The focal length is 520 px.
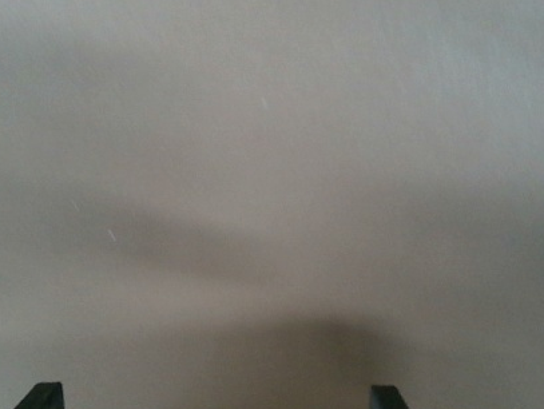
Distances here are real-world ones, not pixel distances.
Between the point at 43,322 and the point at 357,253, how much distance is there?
185 millimetres

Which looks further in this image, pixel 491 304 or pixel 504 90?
pixel 491 304

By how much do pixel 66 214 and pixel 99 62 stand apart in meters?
0.084

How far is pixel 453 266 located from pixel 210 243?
0.133 metres

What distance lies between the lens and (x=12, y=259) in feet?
0.936

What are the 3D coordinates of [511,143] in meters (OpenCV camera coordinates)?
(0.121, -0.031, 0.267)

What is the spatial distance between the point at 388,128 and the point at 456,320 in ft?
0.378

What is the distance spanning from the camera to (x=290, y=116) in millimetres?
265

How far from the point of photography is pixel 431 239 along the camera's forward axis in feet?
0.919

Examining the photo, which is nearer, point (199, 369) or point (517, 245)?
point (517, 245)

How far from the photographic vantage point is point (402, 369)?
30.1 centimetres

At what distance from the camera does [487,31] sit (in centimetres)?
25.4

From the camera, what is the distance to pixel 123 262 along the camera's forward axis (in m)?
0.285

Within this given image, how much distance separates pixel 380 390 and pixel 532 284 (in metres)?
0.179

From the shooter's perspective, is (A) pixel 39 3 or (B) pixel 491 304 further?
(B) pixel 491 304

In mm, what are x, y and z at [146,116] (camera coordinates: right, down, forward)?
(-65, -45, 265)

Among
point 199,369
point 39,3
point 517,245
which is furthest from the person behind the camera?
point 199,369

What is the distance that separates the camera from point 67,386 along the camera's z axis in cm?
30.6

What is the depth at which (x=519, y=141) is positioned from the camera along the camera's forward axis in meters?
0.267

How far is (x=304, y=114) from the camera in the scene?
264 millimetres

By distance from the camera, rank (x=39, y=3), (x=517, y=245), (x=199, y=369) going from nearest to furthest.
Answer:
(x=39, y=3), (x=517, y=245), (x=199, y=369)

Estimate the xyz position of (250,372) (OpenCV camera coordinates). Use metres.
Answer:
(-0.013, 0.099, 0.302)

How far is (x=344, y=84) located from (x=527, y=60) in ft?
0.291
